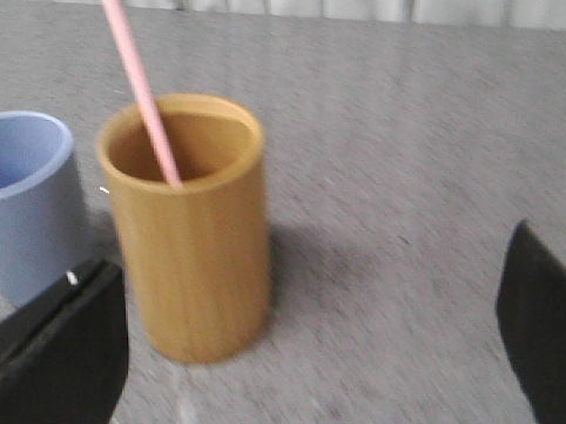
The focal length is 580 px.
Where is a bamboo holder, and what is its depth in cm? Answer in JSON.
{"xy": [196, 233], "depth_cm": 27.4}
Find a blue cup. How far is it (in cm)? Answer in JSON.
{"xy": [1, 199], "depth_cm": 29.4}
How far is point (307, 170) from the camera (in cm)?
47.5
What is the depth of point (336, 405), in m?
0.314
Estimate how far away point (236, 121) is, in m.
0.316
